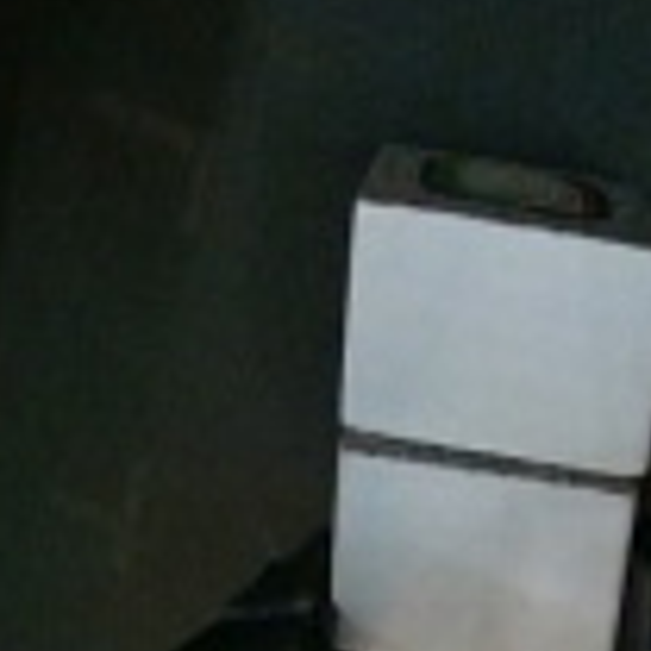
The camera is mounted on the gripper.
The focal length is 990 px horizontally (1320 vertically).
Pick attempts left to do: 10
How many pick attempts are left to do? There are 10 pick attempts left to do.
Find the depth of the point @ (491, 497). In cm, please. around 11.7 cm
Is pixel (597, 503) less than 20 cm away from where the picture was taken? yes
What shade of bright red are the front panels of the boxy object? The front panels aren't red; they are a pale, whitish colour.
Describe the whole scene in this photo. A boxy object with two pale, whitish front panels, one above the other, stands out on the right against a dark background. Its top is darker and has an elongated recess in it. The picture is blurry and dimly lit, and the left side is mostly empty darkness.
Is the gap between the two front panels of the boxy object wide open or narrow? The gap between the two panels is narrow.
